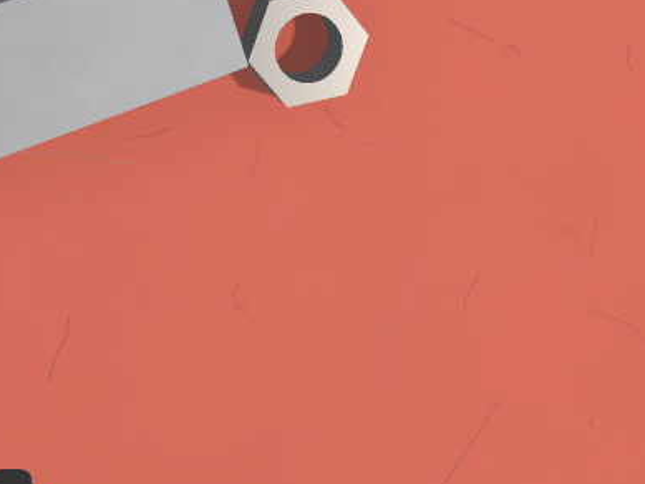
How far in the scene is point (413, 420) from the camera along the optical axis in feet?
1.43

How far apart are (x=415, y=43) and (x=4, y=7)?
13.2 cm

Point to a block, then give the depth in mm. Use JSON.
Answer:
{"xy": [24, 63], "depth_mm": 330}

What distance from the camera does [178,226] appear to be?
391 mm

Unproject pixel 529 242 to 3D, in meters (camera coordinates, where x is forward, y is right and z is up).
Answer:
(0.426, 0.070, 0.000)

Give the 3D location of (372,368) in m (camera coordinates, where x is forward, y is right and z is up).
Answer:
(0.425, 0.017, -0.043)

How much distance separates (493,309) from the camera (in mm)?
430

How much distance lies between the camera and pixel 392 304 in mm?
419

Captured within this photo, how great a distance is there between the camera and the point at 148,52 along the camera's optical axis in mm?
338

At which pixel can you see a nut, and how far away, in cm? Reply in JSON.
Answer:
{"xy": [335, 55], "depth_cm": 37.5}

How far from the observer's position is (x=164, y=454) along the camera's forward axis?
41.4 cm

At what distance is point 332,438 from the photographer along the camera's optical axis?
1.408ft

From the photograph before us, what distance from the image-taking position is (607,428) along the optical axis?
1.504 feet
